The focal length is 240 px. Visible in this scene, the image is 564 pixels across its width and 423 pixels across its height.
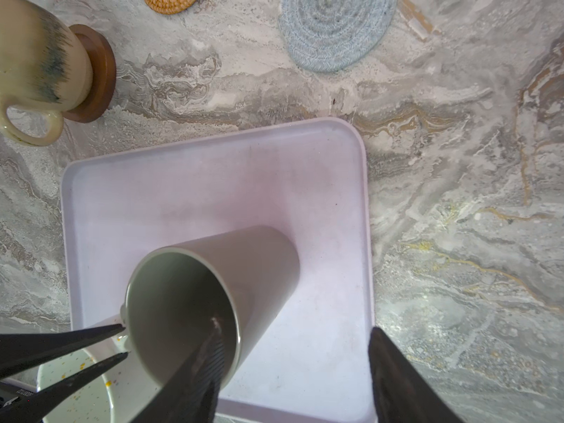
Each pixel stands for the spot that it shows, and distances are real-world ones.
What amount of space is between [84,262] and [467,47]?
18.64 inches

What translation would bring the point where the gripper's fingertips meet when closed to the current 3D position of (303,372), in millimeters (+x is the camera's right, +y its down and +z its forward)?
(17, 97, 138)

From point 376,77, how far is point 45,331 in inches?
21.26

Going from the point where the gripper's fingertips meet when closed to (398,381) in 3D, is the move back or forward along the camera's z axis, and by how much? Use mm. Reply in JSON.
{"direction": "back", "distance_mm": 23}

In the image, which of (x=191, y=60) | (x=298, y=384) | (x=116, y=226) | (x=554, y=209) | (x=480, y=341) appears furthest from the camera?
(x=116, y=226)

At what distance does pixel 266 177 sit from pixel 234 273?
11.8cm

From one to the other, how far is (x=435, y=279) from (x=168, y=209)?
0.278m

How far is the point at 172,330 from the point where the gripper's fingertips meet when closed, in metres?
0.115

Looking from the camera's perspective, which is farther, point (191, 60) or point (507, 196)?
point (191, 60)

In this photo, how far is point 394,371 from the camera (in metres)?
0.075

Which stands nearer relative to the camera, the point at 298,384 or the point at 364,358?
the point at 364,358

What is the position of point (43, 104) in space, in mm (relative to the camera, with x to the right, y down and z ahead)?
(-252, -106, 262)

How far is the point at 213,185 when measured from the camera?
10.15 inches

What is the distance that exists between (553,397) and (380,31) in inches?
11.68

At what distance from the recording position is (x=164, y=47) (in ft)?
0.901

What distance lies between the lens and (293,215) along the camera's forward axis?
0.229 metres

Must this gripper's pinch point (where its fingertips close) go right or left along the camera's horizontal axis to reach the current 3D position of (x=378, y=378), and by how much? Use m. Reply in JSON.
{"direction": "right", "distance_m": 0.030}

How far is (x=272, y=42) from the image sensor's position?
23.1cm

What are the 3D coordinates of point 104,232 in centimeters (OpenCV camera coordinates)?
(-22.8, 2.5, 31.7)

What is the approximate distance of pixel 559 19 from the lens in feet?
0.517

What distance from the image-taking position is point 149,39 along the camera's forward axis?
28.1 cm

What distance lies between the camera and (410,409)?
0.066 m

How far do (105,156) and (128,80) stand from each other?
9.0 centimetres

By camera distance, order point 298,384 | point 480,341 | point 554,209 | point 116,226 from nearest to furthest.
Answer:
point 554,209 < point 480,341 < point 298,384 < point 116,226

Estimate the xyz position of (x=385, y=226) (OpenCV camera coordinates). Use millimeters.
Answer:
(91, 12, 204)

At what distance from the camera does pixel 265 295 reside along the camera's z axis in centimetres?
15.8

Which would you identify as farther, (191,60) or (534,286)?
(191,60)
